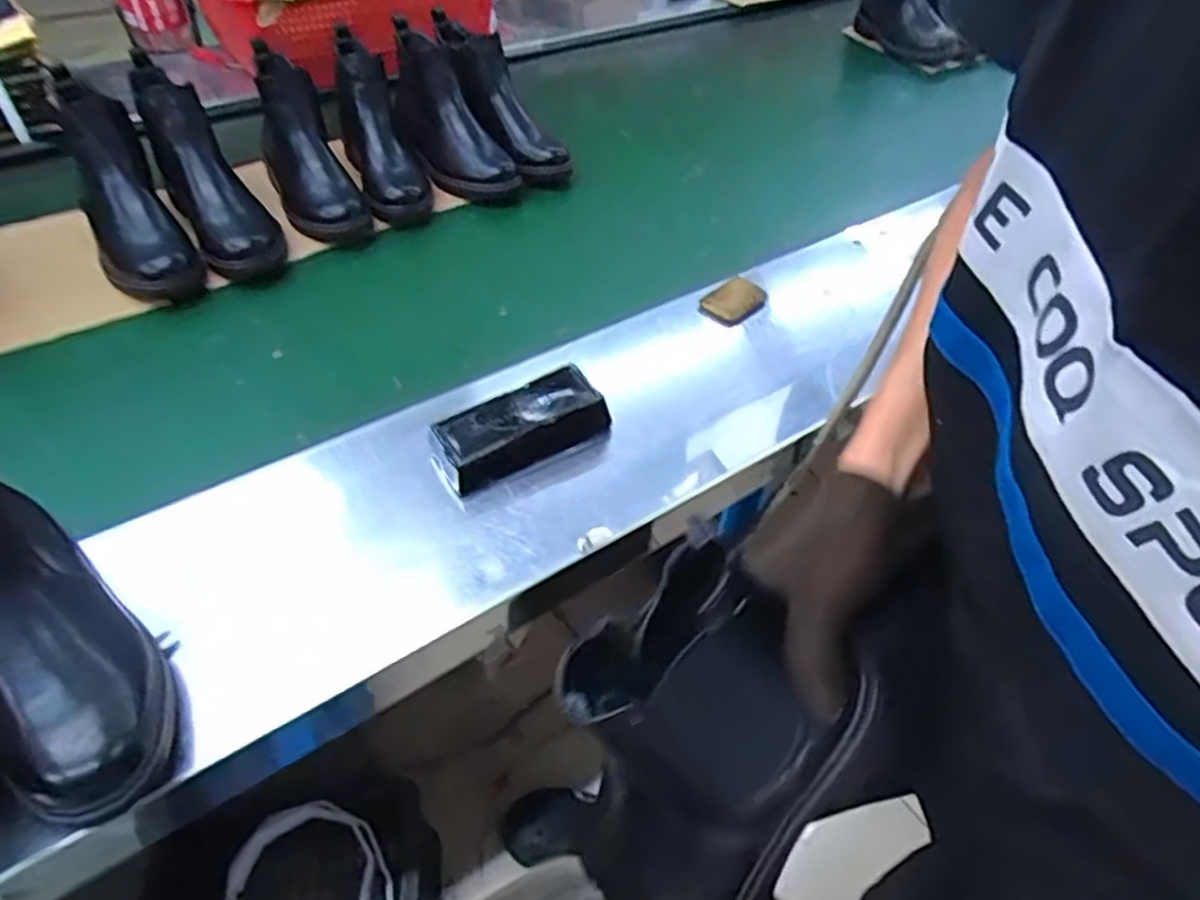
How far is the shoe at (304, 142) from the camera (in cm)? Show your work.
Edge pixels: (253, 41), (344, 246)
True span across the view ~ 28.3 cm
Apparent span = sqrt((344 - 253)**2 + (246 - 41)**2) = 224 px
Focal length ~ 750 px
Distance = focal length * true span / apparent span = 750 * 28.3 / 224 = 94.8 cm
